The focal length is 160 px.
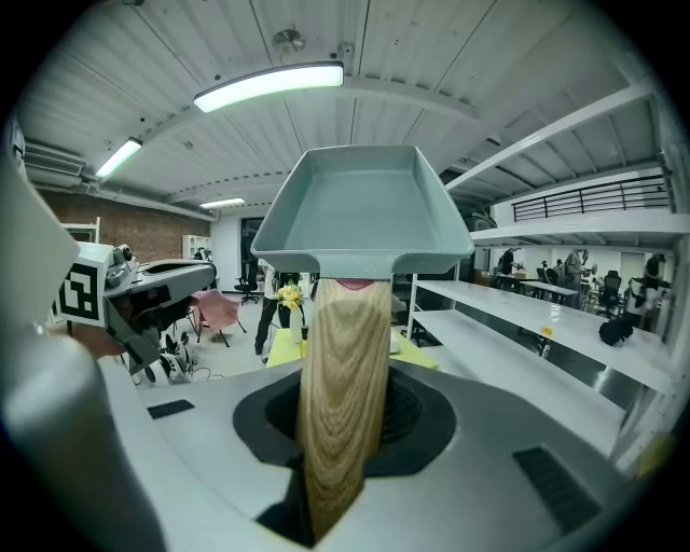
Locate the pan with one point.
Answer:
[362,210]

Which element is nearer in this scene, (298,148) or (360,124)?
(360,124)

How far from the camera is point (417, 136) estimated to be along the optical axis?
164.2 centimetres

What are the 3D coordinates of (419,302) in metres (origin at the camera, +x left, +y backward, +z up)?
(-1.012, -2.163, -0.368)

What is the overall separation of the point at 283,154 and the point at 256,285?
10.321 ft

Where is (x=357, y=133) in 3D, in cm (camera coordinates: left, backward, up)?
(-12.8, -171.3, 184.5)

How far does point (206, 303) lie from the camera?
1707 mm

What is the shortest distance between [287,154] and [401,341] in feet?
9.52

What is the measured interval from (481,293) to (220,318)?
2.85 metres

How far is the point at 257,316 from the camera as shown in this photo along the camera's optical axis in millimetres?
3129

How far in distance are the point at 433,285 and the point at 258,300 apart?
4.32 m

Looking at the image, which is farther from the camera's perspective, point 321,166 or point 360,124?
point 360,124

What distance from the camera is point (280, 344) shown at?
0.85m

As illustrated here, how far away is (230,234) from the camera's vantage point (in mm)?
4595

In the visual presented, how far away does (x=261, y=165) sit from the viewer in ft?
7.78

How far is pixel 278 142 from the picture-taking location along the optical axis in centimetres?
182.4

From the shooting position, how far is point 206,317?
1740 mm

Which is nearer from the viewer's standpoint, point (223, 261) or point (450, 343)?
point (450, 343)
